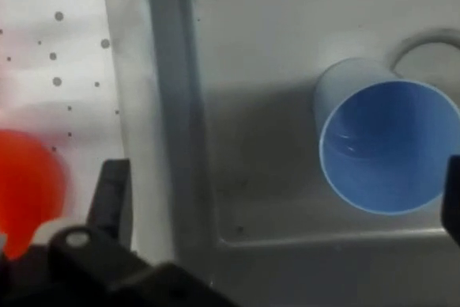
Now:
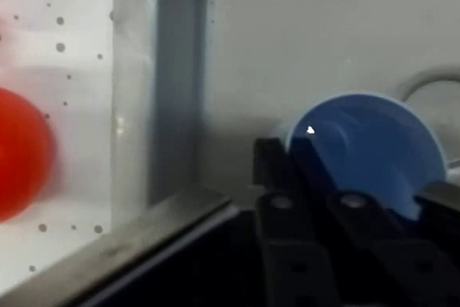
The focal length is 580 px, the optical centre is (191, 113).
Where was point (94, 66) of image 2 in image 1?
[93, 95]
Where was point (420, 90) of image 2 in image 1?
[407, 56]
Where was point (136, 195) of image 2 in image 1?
[158, 214]
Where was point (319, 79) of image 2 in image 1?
[309, 62]
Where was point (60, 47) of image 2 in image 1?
[56, 81]
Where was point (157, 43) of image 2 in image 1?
[155, 62]
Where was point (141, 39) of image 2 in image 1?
[138, 61]
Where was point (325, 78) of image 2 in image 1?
[314, 60]
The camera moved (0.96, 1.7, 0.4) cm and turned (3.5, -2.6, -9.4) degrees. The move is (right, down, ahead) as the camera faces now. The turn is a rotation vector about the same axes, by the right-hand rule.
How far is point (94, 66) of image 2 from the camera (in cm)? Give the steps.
In image 1: (93, 95)
Lens distortion: small
Without the rotation = (93, 95) rotated by (-3.5, 2.6, 9.4) degrees = (121, 117)
Shift in y = 117 - 66 = 51 px
Pixels from centre = 117 - 113 = 4 px
Depth = (focal length × move down - pixels from centre × move ahead) / shift = (580 × 1.7 - 4 × 0.4) / 51 = (986 - 1.6) / 51 = 984.4 / 51 = 19.3 cm
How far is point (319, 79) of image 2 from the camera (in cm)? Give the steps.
In image 1: (309, 62)
Lens distortion: small
Without the rotation = (309, 62) rotated by (-3.5, 2.6, 9.4) degrees = (340, 119)
Shift in y = 119 - 79 = 40 px
Pixels from centre = 119 - 113 = 6 px
Depth = (focal length × move down - pixels from centre × move ahead) / shift = (580 × 1.7 - 6 × 0.4) / 40 = (986 - 2.4) / 40 = 983.6 / 40 = 24.6 cm
